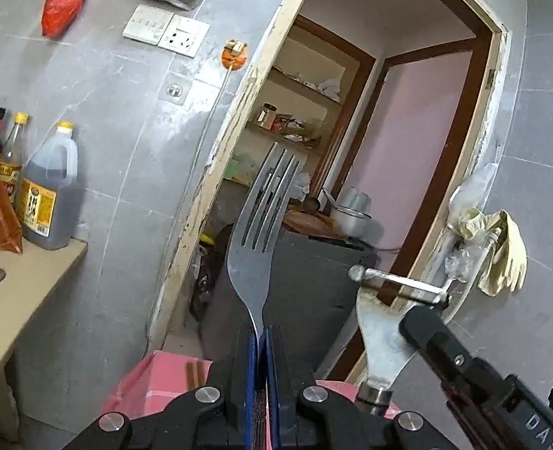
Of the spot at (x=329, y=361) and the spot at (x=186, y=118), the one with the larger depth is the spot at (x=329, y=361).
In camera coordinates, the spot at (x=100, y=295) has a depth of 653 mm.
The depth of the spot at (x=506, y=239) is 707 mm.
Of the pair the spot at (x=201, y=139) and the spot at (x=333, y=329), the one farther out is the spot at (x=333, y=329).
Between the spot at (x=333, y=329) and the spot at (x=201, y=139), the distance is 1076 mm.
